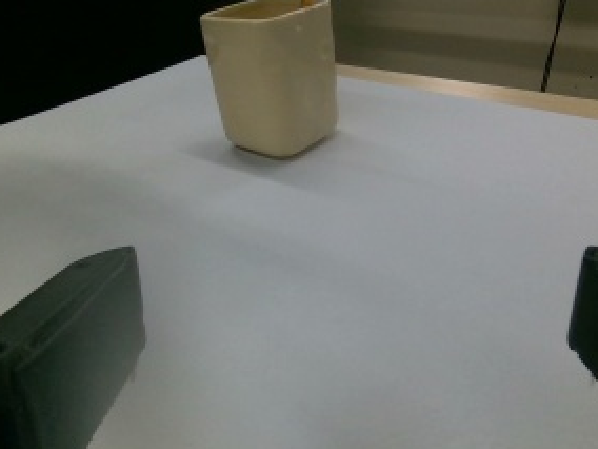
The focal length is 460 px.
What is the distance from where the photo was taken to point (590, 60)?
4.112 ft

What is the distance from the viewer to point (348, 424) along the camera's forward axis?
0.595 ft

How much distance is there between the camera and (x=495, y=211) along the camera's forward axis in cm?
28.8

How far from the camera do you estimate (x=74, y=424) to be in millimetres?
68

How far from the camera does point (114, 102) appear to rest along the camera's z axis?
22.40 inches

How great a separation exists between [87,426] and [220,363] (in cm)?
14.9

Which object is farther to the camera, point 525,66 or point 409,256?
point 525,66

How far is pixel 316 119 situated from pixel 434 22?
130.6cm

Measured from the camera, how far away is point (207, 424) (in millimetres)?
190

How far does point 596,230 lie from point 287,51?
235 mm

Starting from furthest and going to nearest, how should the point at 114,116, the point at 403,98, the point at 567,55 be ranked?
1. the point at 567,55
2. the point at 114,116
3. the point at 403,98

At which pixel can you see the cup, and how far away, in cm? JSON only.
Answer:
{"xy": [272, 76], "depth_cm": 33.7}

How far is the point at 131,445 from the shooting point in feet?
0.613

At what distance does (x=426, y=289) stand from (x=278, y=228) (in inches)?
4.20

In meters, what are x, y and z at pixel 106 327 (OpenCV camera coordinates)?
(-0.032, 0.017, 0.077)

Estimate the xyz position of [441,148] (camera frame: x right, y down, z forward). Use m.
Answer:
(0.115, -0.061, 0.366)

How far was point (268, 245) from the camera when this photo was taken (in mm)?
288
